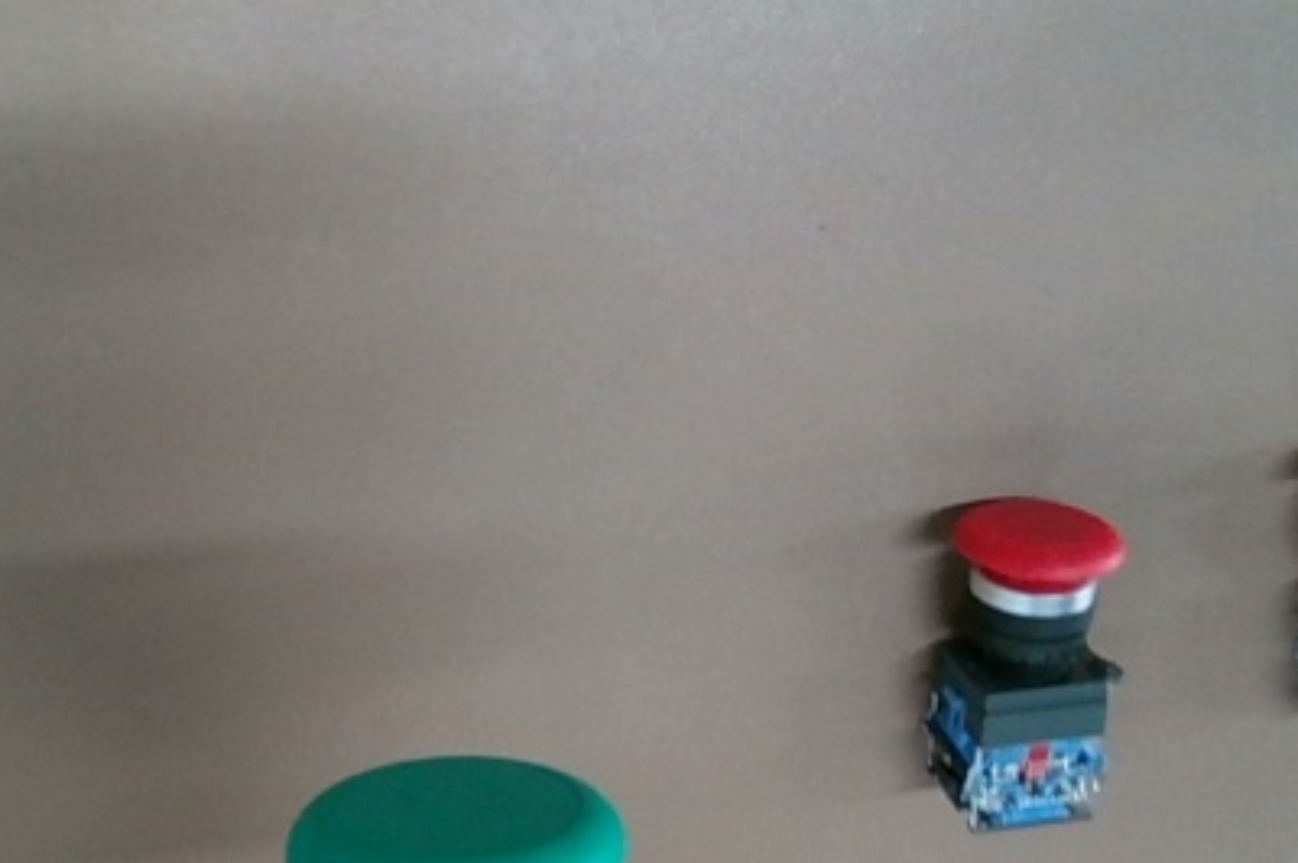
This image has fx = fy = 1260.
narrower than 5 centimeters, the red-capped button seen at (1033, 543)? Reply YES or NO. YES.
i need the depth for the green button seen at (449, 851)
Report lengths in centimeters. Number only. 13.5
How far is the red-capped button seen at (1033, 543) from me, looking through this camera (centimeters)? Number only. 29.2
